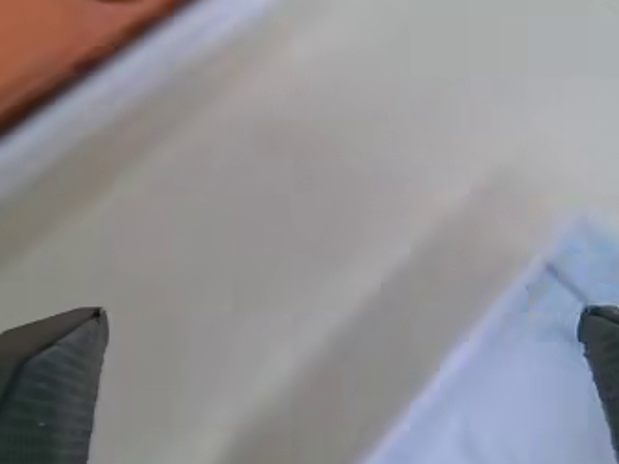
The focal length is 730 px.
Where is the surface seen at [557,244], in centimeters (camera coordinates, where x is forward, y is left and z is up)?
(17.7, -5.9, -0.3)

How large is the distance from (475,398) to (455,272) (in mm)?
33

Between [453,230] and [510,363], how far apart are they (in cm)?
3.7

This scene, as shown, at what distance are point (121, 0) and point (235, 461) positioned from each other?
0.339ft

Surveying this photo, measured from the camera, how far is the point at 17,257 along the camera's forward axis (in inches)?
6.07

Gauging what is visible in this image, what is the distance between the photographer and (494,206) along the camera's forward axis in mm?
196

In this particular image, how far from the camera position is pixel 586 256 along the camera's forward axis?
174 mm

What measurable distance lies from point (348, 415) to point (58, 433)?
9.2 centimetres

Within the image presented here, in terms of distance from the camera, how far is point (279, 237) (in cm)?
17.6

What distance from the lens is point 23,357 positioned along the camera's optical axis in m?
0.074

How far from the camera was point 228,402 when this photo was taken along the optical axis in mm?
157

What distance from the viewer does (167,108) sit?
0.181 metres

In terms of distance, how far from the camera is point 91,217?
0.537ft

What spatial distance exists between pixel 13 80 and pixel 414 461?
0.381 feet

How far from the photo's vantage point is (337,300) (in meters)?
0.174

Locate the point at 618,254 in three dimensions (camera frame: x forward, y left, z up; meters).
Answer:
(0.171, -0.071, -0.005)

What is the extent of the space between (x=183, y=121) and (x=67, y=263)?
4.7cm

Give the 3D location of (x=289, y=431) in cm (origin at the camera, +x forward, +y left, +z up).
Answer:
(15.7, 0.4, -4.4)
